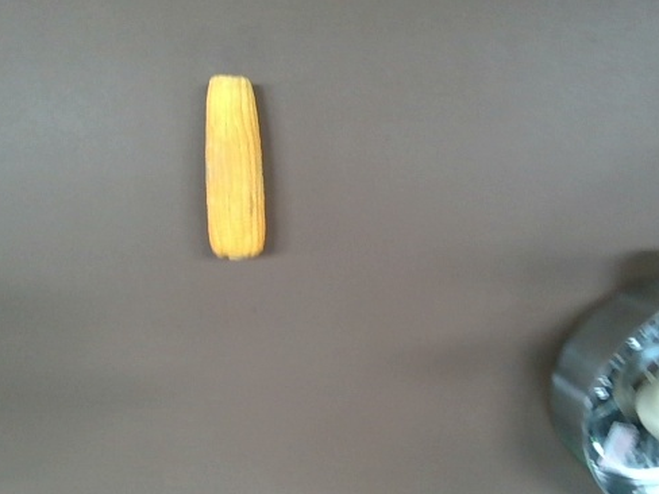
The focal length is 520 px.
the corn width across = 5 centimetres
